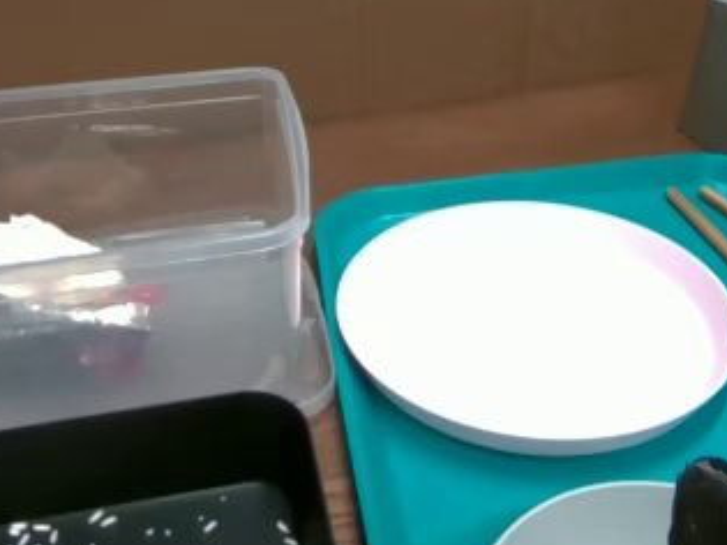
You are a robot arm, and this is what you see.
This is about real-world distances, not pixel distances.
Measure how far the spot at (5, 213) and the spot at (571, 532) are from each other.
They're about 0.361 m apart.
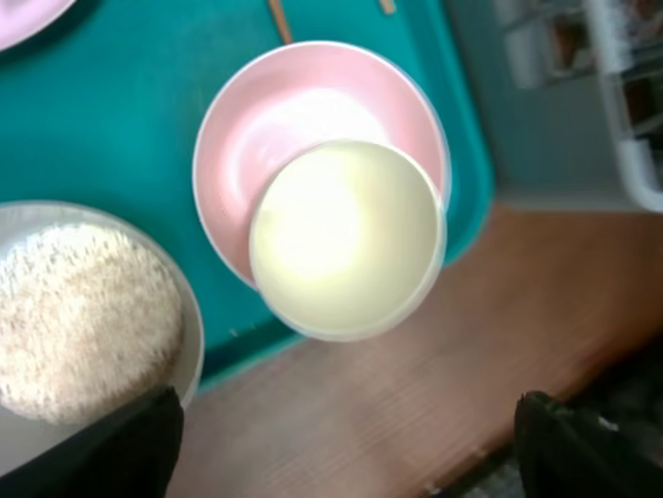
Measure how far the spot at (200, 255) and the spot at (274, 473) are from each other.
They're about 0.144 m apart.
